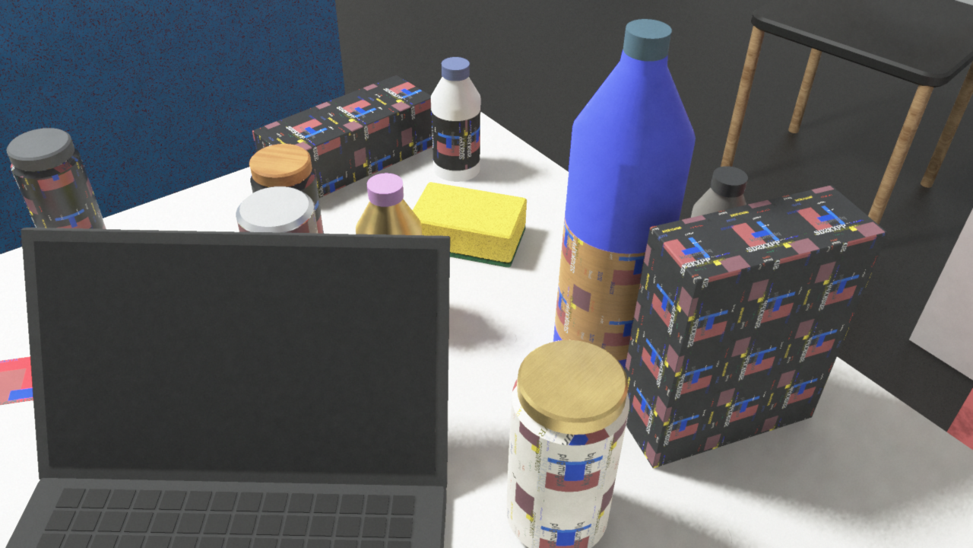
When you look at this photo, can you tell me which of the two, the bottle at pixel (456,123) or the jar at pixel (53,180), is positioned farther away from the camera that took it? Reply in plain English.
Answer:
Ranking the bottle at pixel (456,123) and the jar at pixel (53,180) by depth, the farther comes out as the bottle.
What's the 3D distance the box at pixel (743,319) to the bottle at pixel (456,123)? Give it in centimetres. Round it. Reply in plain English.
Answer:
Straight-line distance, the box at pixel (743,319) to the bottle at pixel (456,123): 44 cm.
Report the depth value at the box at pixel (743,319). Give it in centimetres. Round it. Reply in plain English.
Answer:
In this image, the depth of the box at pixel (743,319) is roughly 58 cm.
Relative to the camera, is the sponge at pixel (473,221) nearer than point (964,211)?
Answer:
Yes
